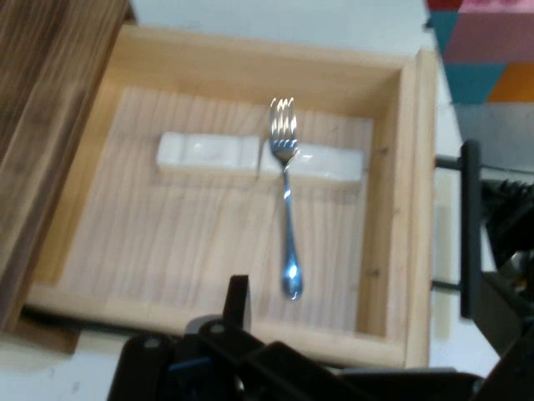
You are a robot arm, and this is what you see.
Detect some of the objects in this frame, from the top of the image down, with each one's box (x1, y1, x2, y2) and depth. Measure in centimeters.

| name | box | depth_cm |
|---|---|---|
| wooden drawer | [27, 25, 436, 367] | 50.1 |
| silver fork | [270, 98, 303, 300] | 51.6 |

